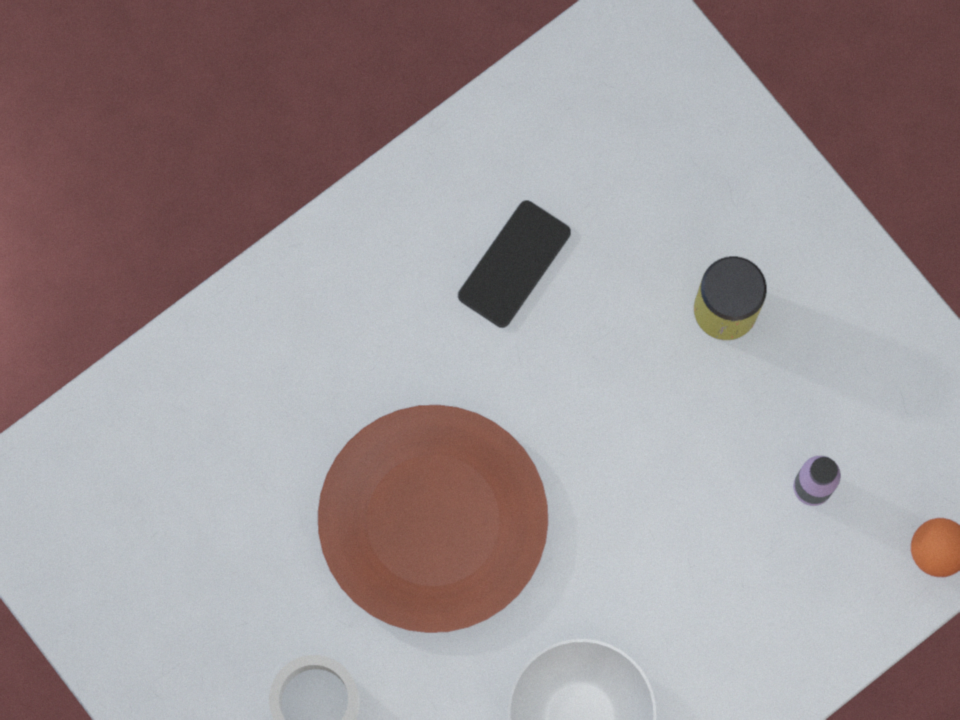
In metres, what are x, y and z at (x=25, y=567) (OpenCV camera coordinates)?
(-0.509, 0.233, 3.348)

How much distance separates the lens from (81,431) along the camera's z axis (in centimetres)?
338.1

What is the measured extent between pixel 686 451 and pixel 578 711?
319 mm

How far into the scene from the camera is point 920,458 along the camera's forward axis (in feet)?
11.090

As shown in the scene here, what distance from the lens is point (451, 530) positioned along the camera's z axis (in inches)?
132.11

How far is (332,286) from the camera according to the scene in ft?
11.214

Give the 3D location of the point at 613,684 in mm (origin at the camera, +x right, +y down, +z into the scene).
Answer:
(148, 360, 3318)

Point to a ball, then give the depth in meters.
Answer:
[937,547], 3.293 meters

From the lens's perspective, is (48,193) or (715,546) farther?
(48,193)

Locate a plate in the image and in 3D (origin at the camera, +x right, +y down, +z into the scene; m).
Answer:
(432, 518), at (-0.053, 0.178, 3.358)

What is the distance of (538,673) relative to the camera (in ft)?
10.860

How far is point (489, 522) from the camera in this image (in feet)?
11.016

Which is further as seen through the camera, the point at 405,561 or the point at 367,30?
the point at 367,30

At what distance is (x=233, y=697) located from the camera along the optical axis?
3319 mm

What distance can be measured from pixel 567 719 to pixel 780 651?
0.250 meters

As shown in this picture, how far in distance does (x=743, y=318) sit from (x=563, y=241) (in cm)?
24.6

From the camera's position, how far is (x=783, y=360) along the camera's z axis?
3403 mm

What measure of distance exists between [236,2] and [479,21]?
14.10 inches
